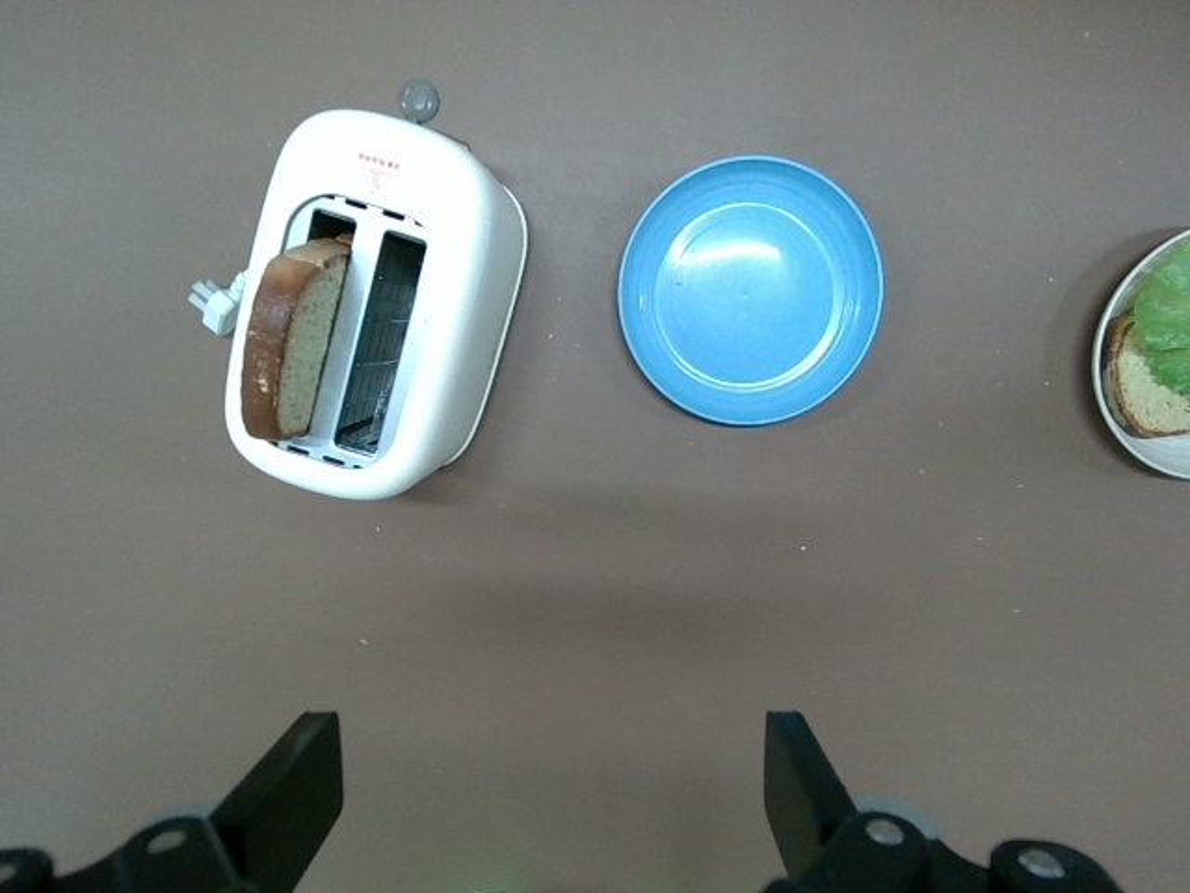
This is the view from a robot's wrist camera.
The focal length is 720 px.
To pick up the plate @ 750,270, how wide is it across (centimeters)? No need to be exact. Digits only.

20

